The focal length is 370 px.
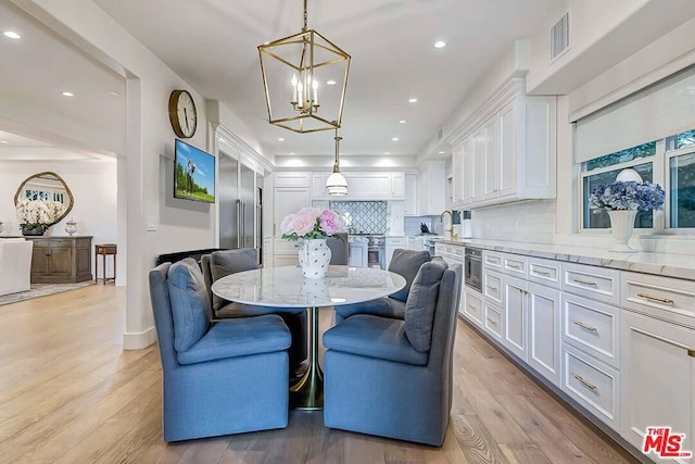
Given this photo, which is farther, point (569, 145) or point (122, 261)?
point (122, 261)

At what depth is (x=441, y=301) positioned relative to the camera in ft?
5.73

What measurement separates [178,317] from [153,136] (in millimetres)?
2314

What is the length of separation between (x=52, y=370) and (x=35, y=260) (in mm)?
5999

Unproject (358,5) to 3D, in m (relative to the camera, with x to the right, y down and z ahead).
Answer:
(0.08, -1.62, 2.61)

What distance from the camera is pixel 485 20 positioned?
2.81 meters

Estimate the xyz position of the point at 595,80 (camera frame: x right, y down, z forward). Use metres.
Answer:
(1.92, -1.17, 2.83)

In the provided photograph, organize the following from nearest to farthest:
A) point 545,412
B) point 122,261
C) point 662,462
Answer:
point 662,462 → point 545,412 → point 122,261

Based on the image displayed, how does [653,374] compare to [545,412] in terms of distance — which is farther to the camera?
[545,412]

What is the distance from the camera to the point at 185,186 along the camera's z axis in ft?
12.3

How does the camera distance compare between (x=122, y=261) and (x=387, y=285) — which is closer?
(x=387, y=285)

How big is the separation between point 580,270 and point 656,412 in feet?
2.43

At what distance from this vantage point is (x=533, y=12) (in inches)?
107

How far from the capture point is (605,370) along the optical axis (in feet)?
5.98

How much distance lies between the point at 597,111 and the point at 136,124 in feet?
12.6

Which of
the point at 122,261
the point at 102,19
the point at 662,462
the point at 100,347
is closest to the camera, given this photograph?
the point at 662,462

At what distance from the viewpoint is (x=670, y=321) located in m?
1.46

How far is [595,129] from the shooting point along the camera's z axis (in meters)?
2.90

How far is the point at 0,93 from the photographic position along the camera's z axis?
12.5 feet

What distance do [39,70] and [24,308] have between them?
3175mm

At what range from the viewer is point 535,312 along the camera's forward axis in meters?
2.50

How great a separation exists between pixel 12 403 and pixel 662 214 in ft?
13.9

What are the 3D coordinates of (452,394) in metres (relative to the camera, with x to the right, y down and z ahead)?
(0.62, 0.96, 2.15)
